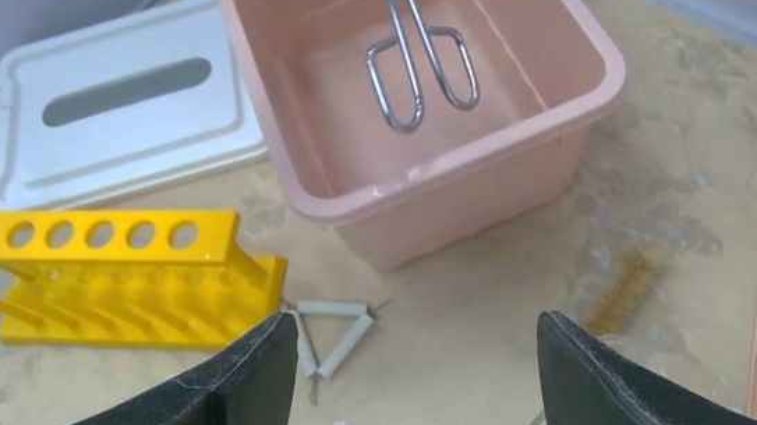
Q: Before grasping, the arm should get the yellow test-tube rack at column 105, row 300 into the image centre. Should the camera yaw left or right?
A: Left.
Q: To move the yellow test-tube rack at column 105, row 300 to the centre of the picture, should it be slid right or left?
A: Right.
